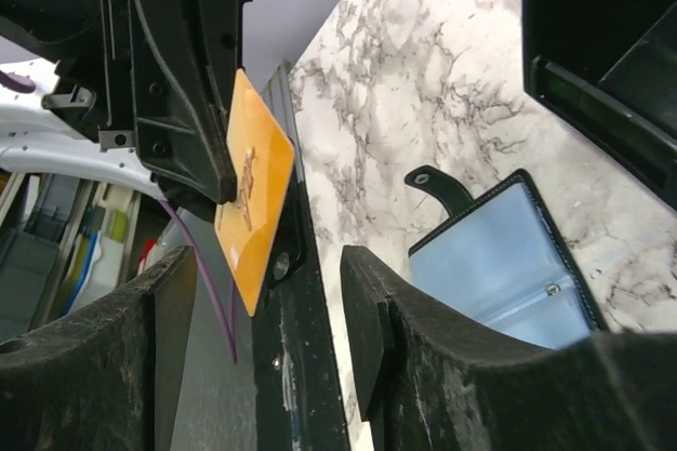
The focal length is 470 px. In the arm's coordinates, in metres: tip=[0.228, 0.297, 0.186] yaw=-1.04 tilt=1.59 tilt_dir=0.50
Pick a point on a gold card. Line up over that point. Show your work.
Gold card: at (260, 147)
Where the gripper would land: (578, 367)
Offset right in the image ≈ 0.010 m (as if seen from straight overhead; perspective puts the point's pixel left of the landing spot)
Offset up in the image ≈ 0.033 m
Image right, in the arm's axes = (cos(yaw), sin(yaw)) = (cos(-1.04), sin(-1.04)) = (0.506, -0.862)
Image up, in the arm's axes = (-sin(yaw), cos(yaw)) = (0.862, 0.506)
Move = offset right · image right + offset up · image up = 0.010 · (0.506, -0.862) + 0.033 · (0.862, 0.506) = (0.034, 0.008) m
Goal = tip + move = (0.228, 0.297) + (0.034, 0.008) = (0.262, 0.305) m
Distance to move = √(0.034² + 0.008²) = 0.035 m
Lined up to begin with (within 0.02 m)? 0.035 ≥ 0.02, so no
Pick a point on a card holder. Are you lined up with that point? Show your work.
Card holder: at (492, 264)
Where the gripper would land: (578, 367)
Offset right in the image ≈ -0.018 m
Offset up in the image ≈ 0.065 m
Image right, in the arm's axes = (cos(yaw), sin(yaw)) = (cos(-1.04), sin(-1.04)) = (0.506, -0.862)
Image up, in the arm's axes = (-sin(yaw), cos(yaw)) = (0.862, 0.506)
Move = offset right · image right + offset up · image up = -0.018 · (0.506, -0.862) + 0.065 · (0.862, 0.506) = (0.047, 0.048) m
Goal = tip + move = (0.228, 0.297) + (0.047, 0.048) = (0.275, 0.345) m
Distance to move = √(0.047² + 0.048²) = 0.067 m
Lined up (within 0.02 m)? 0.067 ≥ 0.02, so no
